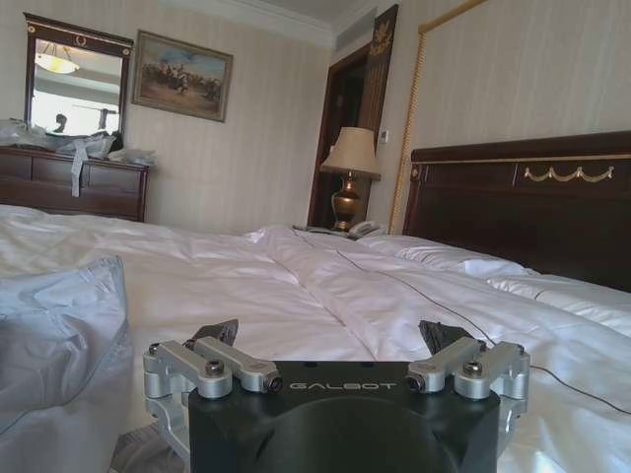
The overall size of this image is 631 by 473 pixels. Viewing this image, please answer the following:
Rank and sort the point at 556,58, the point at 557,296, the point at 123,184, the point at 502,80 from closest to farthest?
the point at 557,296 → the point at 556,58 → the point at 502,80 → the point at 123,184

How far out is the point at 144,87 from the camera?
3.352 metres

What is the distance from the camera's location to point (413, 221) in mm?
2323

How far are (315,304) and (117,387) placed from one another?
0.488 meters

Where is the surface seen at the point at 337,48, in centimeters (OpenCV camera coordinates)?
(26.0, -186.2, 374.9)

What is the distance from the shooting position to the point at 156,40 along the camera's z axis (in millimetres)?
3327

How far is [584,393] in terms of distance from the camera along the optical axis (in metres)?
0.474

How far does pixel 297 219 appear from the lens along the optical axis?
4081mm

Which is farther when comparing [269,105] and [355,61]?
[269,105]

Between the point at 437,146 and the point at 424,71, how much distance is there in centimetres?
55.1

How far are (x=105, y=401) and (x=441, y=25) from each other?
262.1cm

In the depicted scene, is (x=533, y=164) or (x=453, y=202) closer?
(x=533, y=164)

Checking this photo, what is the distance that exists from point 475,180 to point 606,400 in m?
1.583

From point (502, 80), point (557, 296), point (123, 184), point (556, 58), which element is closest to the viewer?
point (557, 296)

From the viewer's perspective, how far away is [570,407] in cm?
44.0

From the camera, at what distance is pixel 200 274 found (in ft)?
3.172

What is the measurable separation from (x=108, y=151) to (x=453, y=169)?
2.584 meters

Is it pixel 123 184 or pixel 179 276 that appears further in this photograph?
pixel 123 184

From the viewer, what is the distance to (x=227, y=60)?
355.9 cm

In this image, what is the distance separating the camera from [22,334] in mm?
502

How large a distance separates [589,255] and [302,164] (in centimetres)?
295.7

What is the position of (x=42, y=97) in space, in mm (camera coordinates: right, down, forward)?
(-2157, -1145, 3074)

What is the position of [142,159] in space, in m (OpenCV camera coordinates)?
(-1.327, -0.630, 3.023)
